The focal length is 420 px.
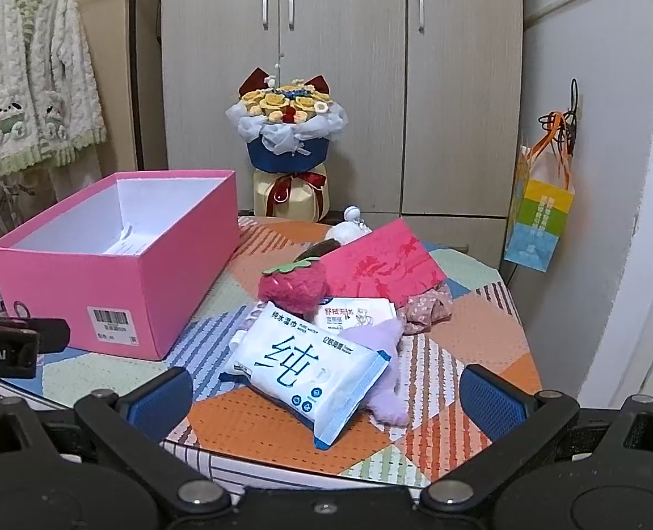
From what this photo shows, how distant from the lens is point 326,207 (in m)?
1.087

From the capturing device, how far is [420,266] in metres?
0.461

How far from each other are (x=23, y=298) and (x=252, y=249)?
33.3 centimetres

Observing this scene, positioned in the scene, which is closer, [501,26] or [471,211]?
[501,26]

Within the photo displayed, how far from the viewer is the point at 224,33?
103.6 centimetres

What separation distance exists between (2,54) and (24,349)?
1.158 meters

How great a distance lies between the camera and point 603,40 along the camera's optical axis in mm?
613

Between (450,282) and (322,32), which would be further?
(322,32)

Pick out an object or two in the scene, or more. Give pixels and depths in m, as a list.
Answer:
- red strawberry plush [292,283]: 0.373 m
- colourful gift bag [543,215]: 0.774 m
- red envelope [380,265]: 0.451 m
- purple plush [386,402]: 0.305 m
- open pink box [118,278]: 0.324 m

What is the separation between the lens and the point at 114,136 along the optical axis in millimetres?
1266

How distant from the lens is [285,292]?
14.59 inches

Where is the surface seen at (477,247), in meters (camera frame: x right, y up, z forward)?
(0.476, 0.055, 1.279)

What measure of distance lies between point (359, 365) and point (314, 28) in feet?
3.360

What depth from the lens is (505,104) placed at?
108.6 cm

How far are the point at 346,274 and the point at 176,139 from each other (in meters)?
0.944

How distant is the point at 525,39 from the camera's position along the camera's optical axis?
107.4cm

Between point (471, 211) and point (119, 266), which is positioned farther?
point (471, 211)

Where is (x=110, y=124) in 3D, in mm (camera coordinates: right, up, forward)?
(-731, 480, 1248)
